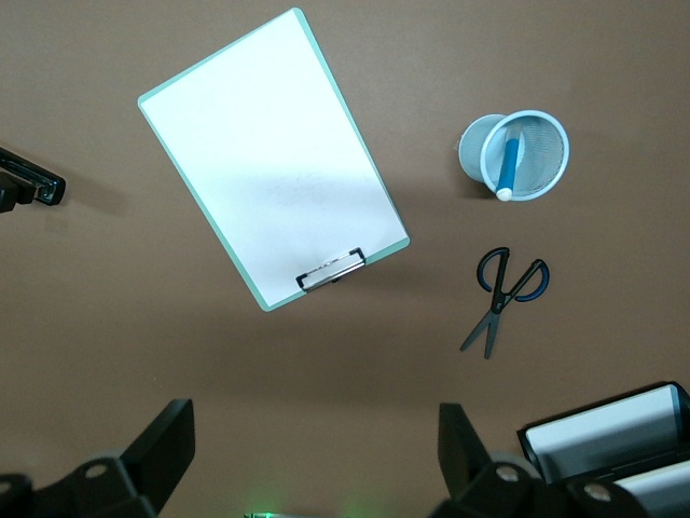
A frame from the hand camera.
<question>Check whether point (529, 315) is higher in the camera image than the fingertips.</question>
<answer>Yes.</answer>
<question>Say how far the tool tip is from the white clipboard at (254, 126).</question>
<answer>416 millimeters.</answer>
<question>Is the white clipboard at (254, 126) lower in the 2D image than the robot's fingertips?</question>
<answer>No.</answer>
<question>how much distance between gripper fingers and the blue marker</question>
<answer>341 millimeters.</answer>
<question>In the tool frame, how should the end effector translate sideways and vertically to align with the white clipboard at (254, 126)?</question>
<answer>Left: 97 millimeters / up: 181 millimeters.</answer>
